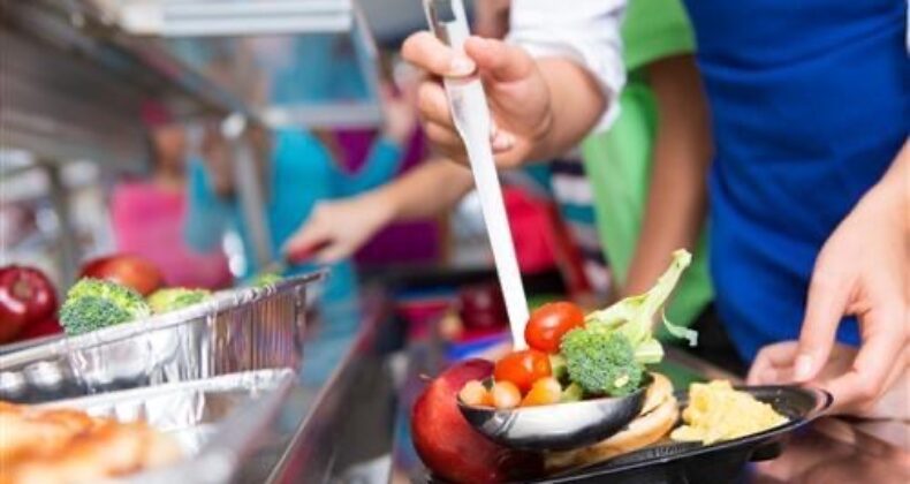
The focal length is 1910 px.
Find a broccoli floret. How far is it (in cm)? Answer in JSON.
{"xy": [99, 307], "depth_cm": 116.1}
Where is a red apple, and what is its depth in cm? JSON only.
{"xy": [126, 272], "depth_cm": 143.7}
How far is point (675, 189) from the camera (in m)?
1.99
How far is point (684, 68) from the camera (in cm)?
198.5
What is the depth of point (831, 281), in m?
1.30
